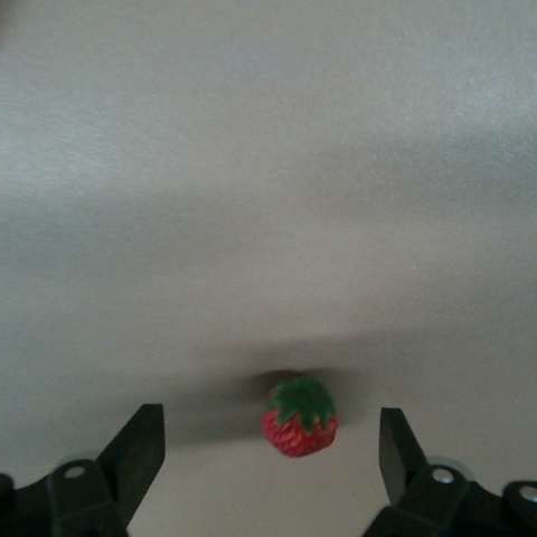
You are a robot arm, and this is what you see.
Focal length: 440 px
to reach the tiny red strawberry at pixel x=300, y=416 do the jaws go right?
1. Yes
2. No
1
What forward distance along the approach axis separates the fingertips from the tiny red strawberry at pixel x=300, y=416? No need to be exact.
9 millimeters
